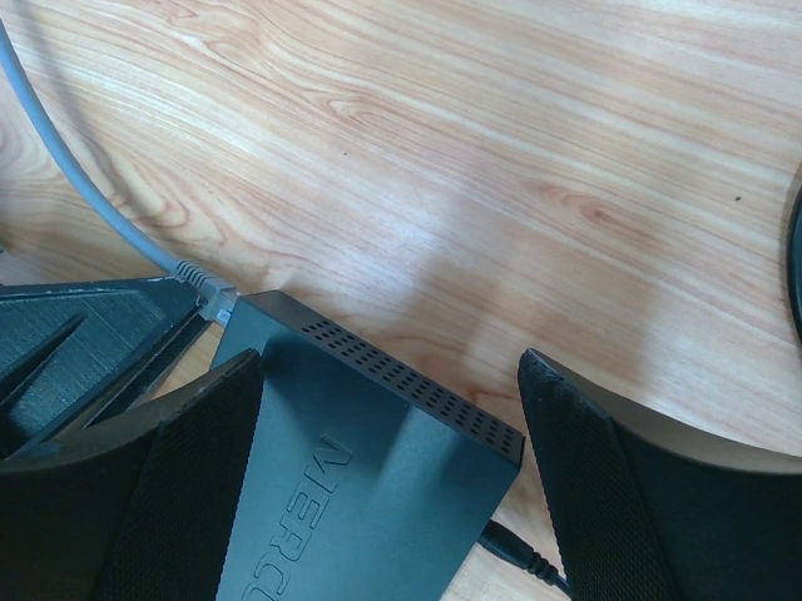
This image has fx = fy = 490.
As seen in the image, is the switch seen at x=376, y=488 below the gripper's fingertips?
Yes.

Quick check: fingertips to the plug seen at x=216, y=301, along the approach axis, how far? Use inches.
Roughly 1.0 in.

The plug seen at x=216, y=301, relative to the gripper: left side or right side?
Left.

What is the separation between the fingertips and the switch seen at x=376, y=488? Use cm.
Roughly 3.6 cm.

